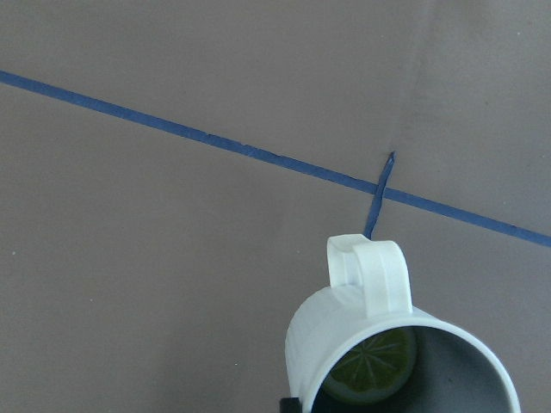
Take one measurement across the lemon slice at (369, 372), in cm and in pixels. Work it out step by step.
Real span ~ 5.0 cm
Endpoints: (333, 397), (415, 342)
Span in the image = sqrt((415 - 333)**2 + (397 - 342)**2) = 99 px
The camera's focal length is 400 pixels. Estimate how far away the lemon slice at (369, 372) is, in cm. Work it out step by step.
Depth = focal length * real span / span in the image = 400 * 5.0 / 99 = 20.2 cm
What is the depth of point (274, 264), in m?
0.365
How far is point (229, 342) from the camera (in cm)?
35.9
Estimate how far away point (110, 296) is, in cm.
34.8
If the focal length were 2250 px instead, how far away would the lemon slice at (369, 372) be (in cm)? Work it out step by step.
Depth = focal length * real span / span in the image = 2250 * 5.0 / 99 = 113.6 cm
